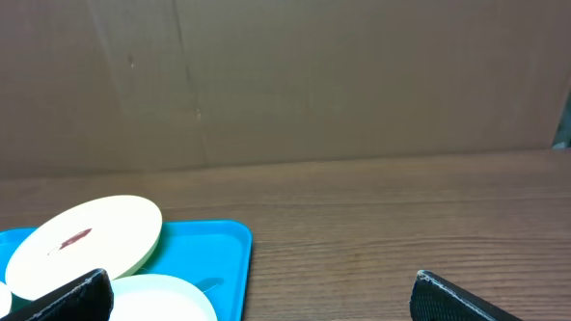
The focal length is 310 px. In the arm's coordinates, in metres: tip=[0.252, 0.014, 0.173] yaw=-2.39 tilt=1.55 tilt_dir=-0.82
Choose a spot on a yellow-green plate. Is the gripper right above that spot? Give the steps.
Yellow-green plate: at (86, 245)
Spot straight below the gripper: below the picture
Gap right in the picture: about -0.257 m
Gap up in the picture: about 0.264 m
Picture right, in the arm's axes = (cos(yaw), sin(yaw)) = (cos(-2.39), sin(-2.39)) = (-0.731, -0.683)
Picture up, in the arm's axes = (-sin(yaw), cos(yaw)) = (0.683, -0.731)
Move = gap right * picture right + gap up * picture up = -0.257 * (-0.731, -0.683) + 0.264 * (0.683, -0.731) = (0.368, -0.017) m
Target = tip + move = (0.252, 0.014) + (0.368, -0.017) = (0.620, -0.003) m
Distance to move = sqrt(0.368^2 + (-0.017)^2) = 0.368 m
Lined up (within 0.02 m)? 0.368 >= 0.02, so no
